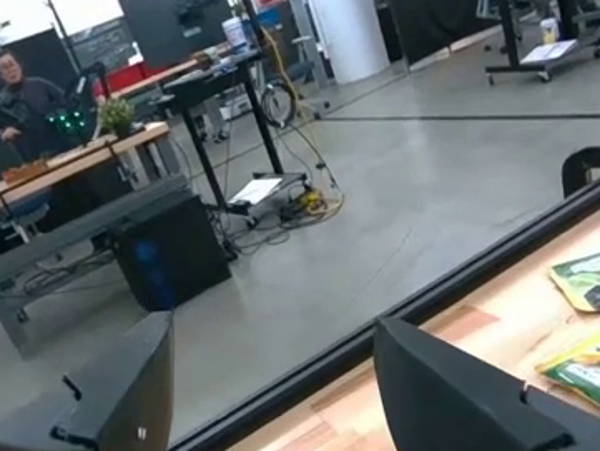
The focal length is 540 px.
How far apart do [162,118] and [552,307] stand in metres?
3.015

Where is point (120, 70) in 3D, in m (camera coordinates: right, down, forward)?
(-1.302, -1.117, 3.791)

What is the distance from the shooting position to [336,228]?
10.131 feet

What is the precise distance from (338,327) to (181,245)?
97.1 centimetres

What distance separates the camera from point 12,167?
3.022 m

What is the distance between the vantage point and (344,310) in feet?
7.495

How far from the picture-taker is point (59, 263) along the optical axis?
3.165 m

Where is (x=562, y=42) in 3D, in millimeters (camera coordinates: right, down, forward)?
(1999, -1406, 4465)

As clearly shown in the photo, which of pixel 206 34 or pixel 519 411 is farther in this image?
pixel 206 34

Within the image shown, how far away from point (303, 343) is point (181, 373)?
536mm

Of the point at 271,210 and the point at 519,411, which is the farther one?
the point at 271,210

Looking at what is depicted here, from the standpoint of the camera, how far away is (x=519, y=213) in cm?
258.0

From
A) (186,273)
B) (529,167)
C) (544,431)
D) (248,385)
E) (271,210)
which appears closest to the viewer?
(544,431)

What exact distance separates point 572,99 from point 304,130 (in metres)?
2.345

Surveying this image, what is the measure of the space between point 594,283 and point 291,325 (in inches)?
74.33

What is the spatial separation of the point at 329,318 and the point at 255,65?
6.084 feet

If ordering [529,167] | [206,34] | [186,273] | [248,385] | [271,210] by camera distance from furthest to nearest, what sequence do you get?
[271,210] > [206,34] > [529,167] > [186,273] > [248,385]

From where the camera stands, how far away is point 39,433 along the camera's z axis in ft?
0.186

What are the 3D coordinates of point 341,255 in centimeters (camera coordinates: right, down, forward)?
(19.7, 15.3, 275.8)

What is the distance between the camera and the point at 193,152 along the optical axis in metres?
3.986

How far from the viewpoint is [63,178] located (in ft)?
8.597

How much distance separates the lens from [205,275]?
282.8cm

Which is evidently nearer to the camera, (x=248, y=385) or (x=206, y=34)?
(x=248, y=385)
